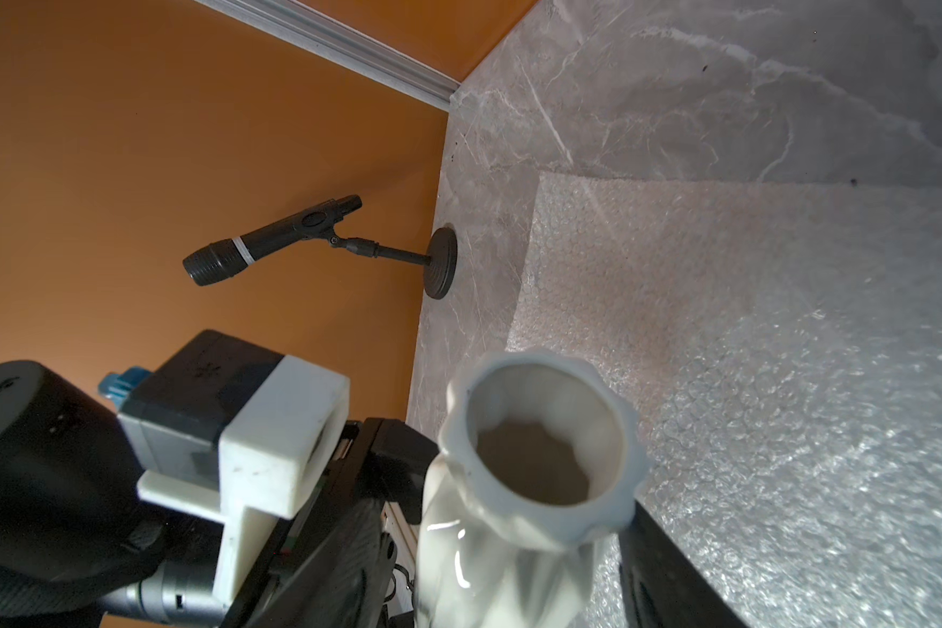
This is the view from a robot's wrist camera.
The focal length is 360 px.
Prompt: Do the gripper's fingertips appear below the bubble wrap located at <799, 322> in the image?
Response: Yes

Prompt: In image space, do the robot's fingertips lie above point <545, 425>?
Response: No

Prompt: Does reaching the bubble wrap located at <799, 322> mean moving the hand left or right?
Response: Right

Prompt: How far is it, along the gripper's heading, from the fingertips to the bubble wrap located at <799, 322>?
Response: ~0.100 meters

